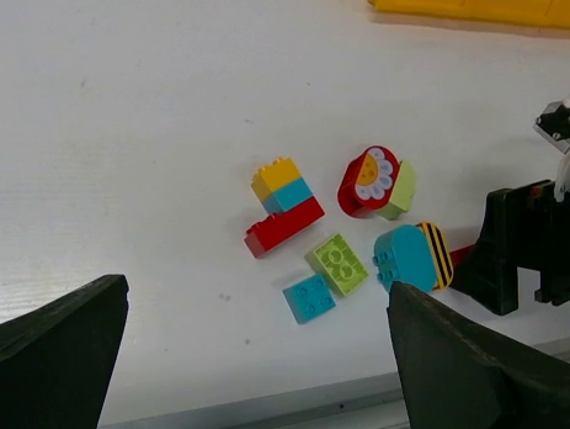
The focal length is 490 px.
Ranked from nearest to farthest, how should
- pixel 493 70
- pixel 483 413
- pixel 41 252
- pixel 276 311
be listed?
pixel 483 413 < pixel 41 252 < pixel 276 311 < pixel 493 70

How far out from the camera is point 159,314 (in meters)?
0.370

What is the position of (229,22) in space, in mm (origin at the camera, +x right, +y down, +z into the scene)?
(-52, -181, 462)

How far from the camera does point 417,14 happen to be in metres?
0.540

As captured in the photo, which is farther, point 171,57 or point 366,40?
point 366,40

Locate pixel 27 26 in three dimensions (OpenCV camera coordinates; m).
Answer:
(-0.211, -0.154, 0.395)

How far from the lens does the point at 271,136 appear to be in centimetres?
44.5

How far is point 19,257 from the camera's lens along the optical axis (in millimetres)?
348

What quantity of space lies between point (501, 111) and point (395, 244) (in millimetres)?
243

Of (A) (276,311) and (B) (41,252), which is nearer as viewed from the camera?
(B) (41,252)

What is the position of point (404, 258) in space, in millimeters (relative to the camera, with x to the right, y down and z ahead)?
(104, 38, 423)

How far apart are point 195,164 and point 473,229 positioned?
287 millimetres

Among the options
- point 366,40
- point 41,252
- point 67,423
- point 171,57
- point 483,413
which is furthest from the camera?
point 366,40

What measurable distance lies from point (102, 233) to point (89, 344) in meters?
0.271

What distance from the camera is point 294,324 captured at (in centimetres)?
40.6

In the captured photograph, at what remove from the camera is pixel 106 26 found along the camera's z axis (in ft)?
1.374

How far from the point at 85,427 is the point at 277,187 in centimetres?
29.7

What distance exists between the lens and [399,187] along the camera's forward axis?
0.441 meters

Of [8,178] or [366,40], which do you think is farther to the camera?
[366,40]

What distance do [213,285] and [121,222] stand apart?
0.291ft

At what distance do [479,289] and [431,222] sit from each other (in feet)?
0.288

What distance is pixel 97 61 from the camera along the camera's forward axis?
0.408 metres

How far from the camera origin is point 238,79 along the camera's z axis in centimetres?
44.9
